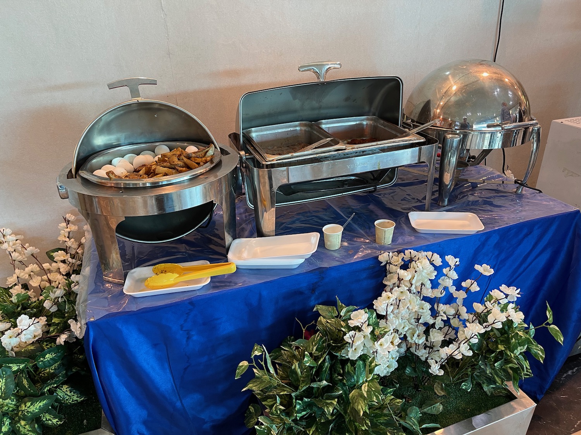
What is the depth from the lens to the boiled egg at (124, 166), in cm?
117.3
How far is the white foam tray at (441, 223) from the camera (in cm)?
134.6
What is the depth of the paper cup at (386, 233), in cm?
125.0
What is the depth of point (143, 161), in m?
1.21
